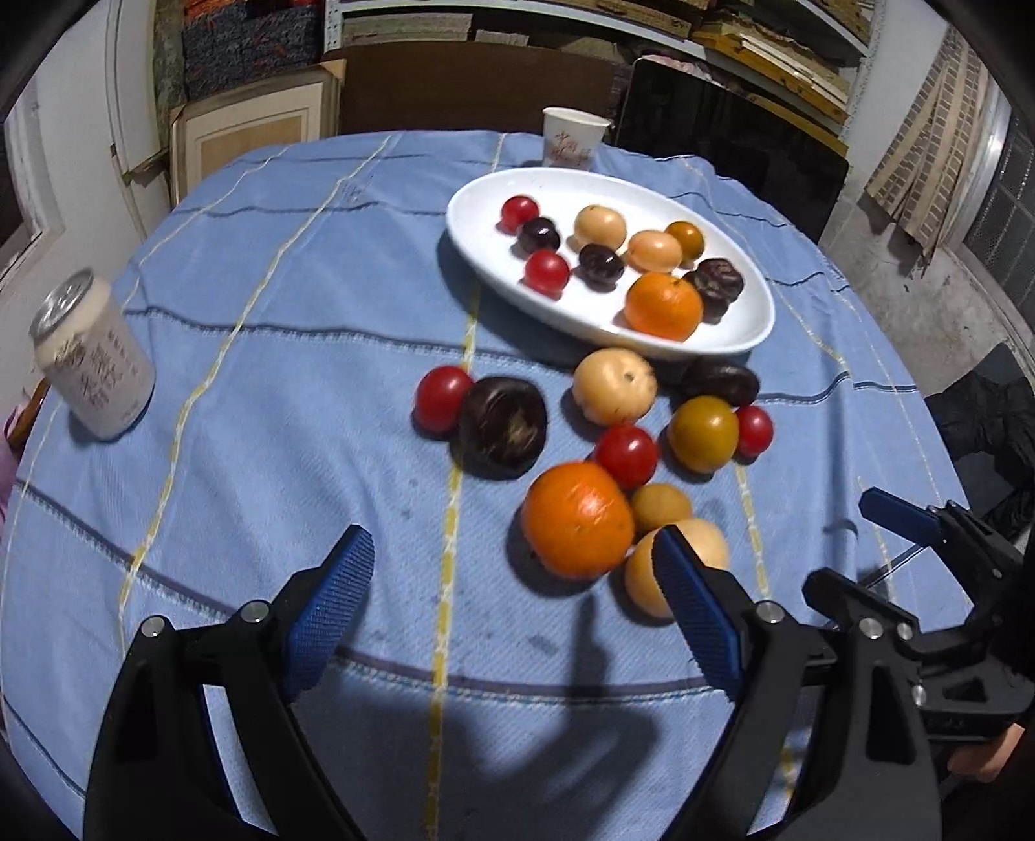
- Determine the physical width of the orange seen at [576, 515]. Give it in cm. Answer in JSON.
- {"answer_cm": 3.8}
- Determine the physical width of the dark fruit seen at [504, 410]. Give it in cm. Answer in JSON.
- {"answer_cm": 3.9}
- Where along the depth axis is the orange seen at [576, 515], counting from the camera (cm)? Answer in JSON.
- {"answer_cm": 13.3}
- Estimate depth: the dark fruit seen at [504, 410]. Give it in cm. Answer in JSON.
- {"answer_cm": 16.3}
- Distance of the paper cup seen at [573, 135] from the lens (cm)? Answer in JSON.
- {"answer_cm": 33.4}
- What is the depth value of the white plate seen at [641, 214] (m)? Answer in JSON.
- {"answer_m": 0.336}
